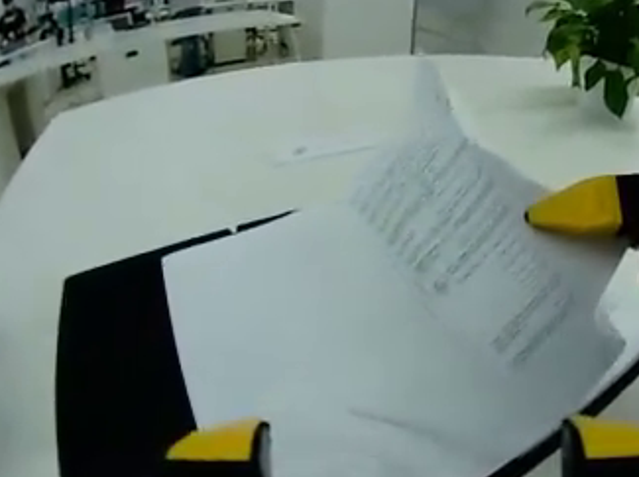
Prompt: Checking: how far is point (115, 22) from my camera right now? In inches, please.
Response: 108.9in

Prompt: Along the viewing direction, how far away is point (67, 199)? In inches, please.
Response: 19.5in

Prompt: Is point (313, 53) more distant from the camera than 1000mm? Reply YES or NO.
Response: YES

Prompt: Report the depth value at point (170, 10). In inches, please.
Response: 148.2in

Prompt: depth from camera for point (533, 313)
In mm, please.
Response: 197mm

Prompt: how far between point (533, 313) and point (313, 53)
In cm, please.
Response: 297.3cm

